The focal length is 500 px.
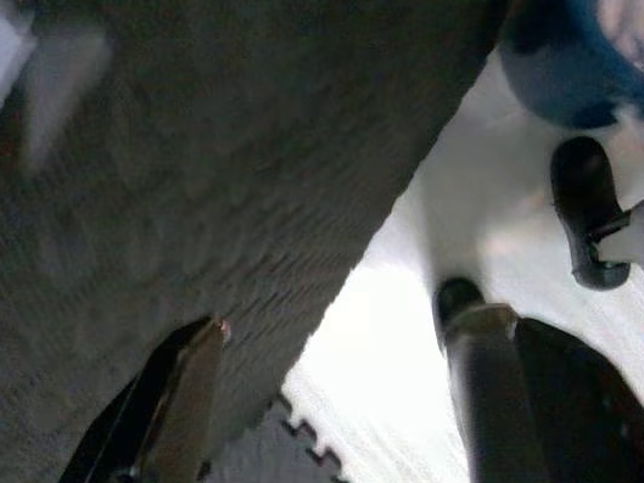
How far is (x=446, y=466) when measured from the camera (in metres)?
0.65

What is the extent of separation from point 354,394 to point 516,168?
1.158ft

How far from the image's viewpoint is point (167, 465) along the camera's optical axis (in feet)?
0.26

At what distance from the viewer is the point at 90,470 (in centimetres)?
6.7

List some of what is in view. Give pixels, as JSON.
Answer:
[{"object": "dark foam mat", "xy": [183, 157]}]

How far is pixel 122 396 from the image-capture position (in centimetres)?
8.1

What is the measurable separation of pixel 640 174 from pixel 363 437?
0.48 metres

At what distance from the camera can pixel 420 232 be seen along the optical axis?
0.62m

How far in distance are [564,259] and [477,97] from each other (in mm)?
228

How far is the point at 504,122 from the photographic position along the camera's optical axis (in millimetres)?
596

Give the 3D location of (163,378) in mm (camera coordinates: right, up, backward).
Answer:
(-26, -23, -83)

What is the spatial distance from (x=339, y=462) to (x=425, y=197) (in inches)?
14.43

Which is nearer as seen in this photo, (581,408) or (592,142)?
(581,408)

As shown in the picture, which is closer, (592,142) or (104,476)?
(104,476)

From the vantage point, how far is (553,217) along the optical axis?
1.995ft

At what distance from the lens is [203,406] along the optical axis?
0.325ft

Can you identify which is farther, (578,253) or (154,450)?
(578,253)

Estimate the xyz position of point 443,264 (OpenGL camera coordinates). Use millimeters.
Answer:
(153, -29, -622)
